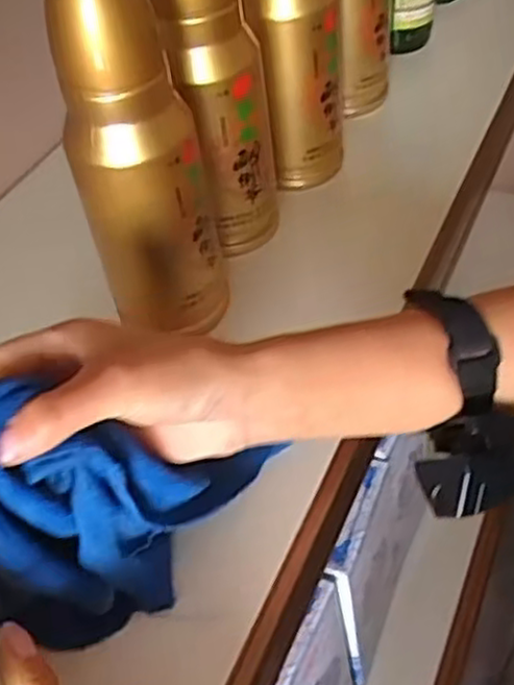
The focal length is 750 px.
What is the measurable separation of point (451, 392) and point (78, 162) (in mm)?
228

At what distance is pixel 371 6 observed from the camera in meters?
0.58

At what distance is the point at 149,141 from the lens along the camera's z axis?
0.40 meters

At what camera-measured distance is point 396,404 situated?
0.36 meters

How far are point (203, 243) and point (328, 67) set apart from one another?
0.17 metres

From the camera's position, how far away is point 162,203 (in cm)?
41.5

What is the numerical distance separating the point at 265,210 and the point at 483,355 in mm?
214

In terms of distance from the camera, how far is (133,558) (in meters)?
0.36

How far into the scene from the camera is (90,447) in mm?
311

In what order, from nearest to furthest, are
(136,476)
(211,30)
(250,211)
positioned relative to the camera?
(136,476) → (211,30) → (250,211)

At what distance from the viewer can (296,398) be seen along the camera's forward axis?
0.34m

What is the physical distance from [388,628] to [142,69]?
67.4cm

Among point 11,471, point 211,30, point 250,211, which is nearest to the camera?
point 11,471

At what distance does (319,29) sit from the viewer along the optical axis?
0.50 meters

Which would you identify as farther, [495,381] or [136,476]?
[495,381]

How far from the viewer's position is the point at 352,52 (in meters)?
0.61

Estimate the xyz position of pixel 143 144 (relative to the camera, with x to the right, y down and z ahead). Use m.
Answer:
(-0.058, -0.103, 0.395)

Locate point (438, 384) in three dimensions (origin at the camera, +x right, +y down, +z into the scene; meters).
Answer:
(0.089, 0.020, 0.362)

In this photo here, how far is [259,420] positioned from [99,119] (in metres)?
0.17

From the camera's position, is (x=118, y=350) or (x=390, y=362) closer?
(x=118, y=350)

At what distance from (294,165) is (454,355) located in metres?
0.26

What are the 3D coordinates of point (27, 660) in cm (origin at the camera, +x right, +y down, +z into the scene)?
(-8.9, 12.5, 29.8)

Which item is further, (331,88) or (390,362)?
(331,88)
